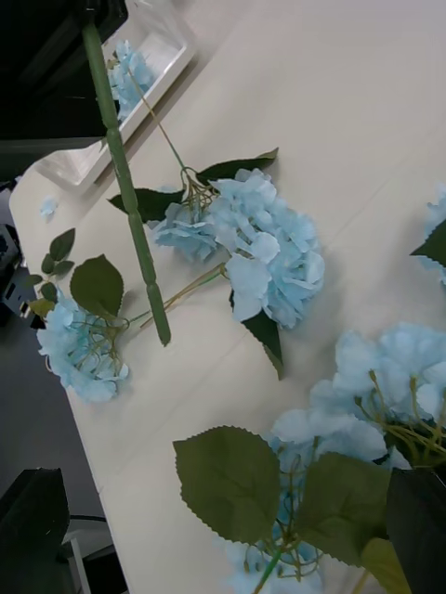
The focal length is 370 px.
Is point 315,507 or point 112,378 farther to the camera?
point 112,378

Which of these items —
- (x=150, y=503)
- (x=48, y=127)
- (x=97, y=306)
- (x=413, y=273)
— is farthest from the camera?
(x=97, y=306)

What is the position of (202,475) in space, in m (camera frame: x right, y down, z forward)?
(-0.014, 0.148, 0.304)

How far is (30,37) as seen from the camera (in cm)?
12.9

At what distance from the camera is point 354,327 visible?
35.0cm

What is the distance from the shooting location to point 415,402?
0.242m

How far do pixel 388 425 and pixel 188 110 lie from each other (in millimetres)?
589

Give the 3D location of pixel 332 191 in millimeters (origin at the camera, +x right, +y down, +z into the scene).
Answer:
(129, -121, 412)

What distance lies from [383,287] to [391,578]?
0.748ft

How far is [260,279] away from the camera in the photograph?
30.7 centimetres

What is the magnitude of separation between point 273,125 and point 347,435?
0.411 m

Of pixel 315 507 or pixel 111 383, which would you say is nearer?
pixel 315 507

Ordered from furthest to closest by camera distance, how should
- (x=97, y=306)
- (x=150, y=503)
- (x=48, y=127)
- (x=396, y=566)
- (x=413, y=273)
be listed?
(x=97, y=306)
(x=150, y=503)
(x=413, y=273)
(x=396, y=566)
(x=48, y=127)

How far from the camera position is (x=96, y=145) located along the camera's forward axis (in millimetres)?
780

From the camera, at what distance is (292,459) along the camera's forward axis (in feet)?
0.974

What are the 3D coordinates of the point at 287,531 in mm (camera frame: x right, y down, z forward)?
(52, 177, 274)

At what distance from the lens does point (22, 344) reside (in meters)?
2.280

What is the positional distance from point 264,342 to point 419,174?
22.8cm

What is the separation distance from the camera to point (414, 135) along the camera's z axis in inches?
14.75

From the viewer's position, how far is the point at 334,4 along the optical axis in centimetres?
50.6

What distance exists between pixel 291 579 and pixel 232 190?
34.8 centimetres

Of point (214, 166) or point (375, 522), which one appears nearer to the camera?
point (375, 522)

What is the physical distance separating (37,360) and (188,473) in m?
2.099
